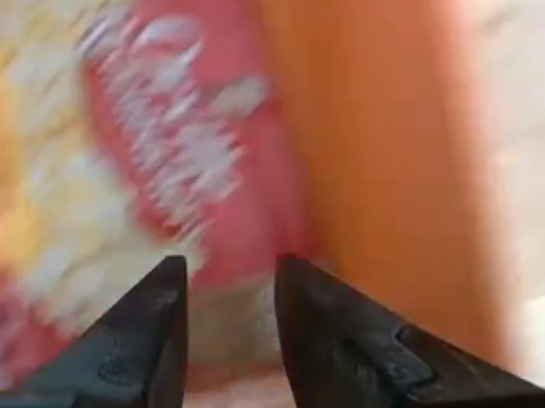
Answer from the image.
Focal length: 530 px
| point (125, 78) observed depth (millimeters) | 154 |
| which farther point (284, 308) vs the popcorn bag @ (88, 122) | popcorn bag @ (88, 122) |
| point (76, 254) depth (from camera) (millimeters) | 155 |
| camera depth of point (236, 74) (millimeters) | 158 |
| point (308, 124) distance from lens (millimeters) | 164 |
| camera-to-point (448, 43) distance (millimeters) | 173 |
